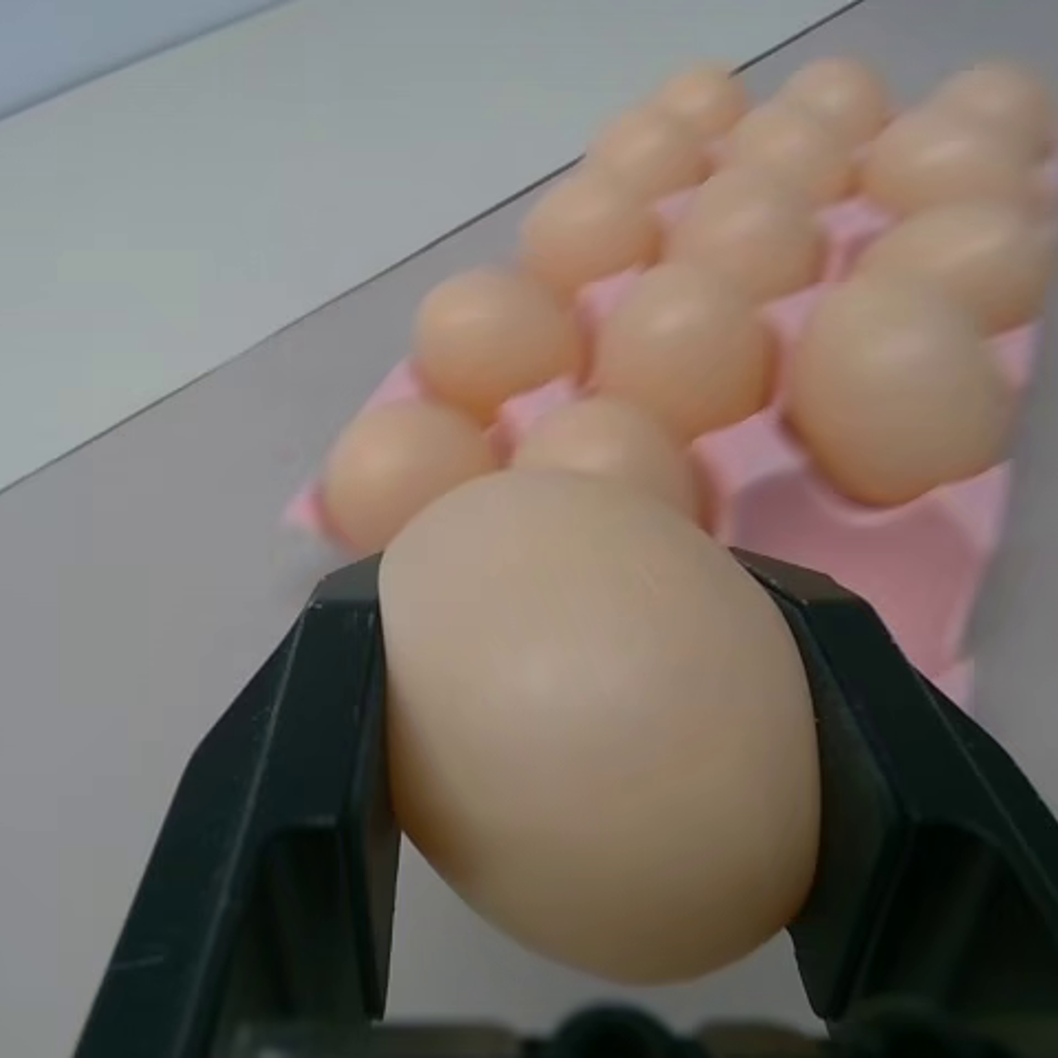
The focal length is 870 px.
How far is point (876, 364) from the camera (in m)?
0.16
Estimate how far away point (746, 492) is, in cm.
16.3
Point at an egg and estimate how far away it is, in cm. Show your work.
Pixel: (900, 397)
Edges: (833, 292), (946, 481)
Size in the image = sqrt((946 - 833)^2 + (481 - 292)^2) = 220 px
Actual size: about 4.3 cm
Depth = focal length * actual size / size in the image = 870 * 4.3 / 220 = 17.0 cm
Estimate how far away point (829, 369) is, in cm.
16.4
